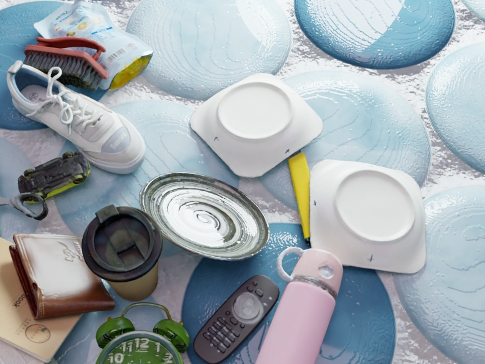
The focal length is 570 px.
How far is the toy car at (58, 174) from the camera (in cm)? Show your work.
Edge pixels: (20, 192), (88, 161)
Physical span across the view: about 10.6 cm
Span in the image = sqrt((88 - 20)^2 + (192 - 161)^2) = 75 px
Distance from the camera = focal length * physical span / span in the image = 570 * 10.6 / 75 = 80.6 cm
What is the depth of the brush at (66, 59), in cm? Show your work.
Edge pixels: (23, 51), (104, 68)
Physical span across the view: about 12.6 cm
Span in the image = sqrt((104 - 23)^2 + (68 - 51)^2) = 83 px
Distance from the camera = focal length * physical span / span in the image = 570 * 12.6 / 83 = 86.5 cm
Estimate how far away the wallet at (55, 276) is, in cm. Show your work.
Edge pixels: (14, 235), (114, 307)
Physical span across the view: about 15.3 cm
Span in the image = sqrt((114 - 14)^2 + (307 - 235)^2) = 123 px
Distance from the camera = focal length * physical span / span in the image = 570 * 15.3 / 123 = 70.9 cm
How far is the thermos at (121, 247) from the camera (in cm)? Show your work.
Edge pixels: (124, 206), (124, 299)
Physical span across the view: about 11.4 cm
Span in the image = 299 - 206 = 93 px
Distance from the camera = focal length * physical span / span in the image = 570 * 11.4 / 93 = 69.9 cm
